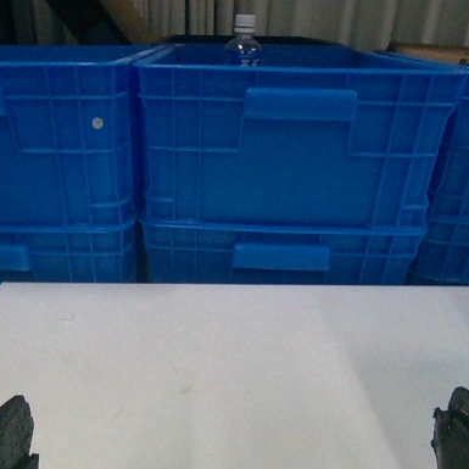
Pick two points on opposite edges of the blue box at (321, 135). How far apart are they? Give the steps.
Real size ~ 29.6 cm
Opposite edges: (143, 131), (439, 138)
Size in pixels = sqrt((439 - 143)**2 + (138 - 131)**2) = 296 px
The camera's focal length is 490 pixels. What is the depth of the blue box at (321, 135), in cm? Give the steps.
Depth = focal length * real size / size in pixels = 490 * 29.6 / 296 = 49.0 cm
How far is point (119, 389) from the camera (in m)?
0.387
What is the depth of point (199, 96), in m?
0.469
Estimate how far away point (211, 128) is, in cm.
48.6
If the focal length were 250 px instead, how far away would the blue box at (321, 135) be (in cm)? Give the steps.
Depth = focal length * real size / size in pixels = 250 * 29.6 / 296 = 25.0 cm
